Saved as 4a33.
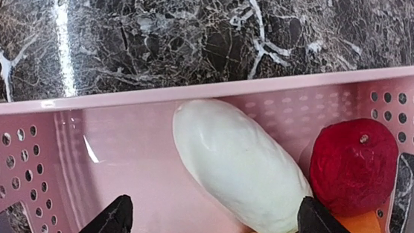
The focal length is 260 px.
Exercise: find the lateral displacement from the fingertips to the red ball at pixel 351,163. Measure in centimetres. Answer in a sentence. The sideways correction needed to align the end effector with the red ball at pixel 351,163 is 8.6 centimeters right.
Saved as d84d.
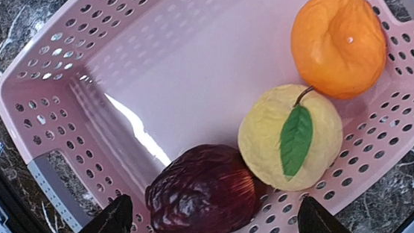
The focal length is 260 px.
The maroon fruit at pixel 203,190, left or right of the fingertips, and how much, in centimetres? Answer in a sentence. The lateral move that lines the hand up with the maroon fruit at pixel 203,190 is 0.8 centimeters left.
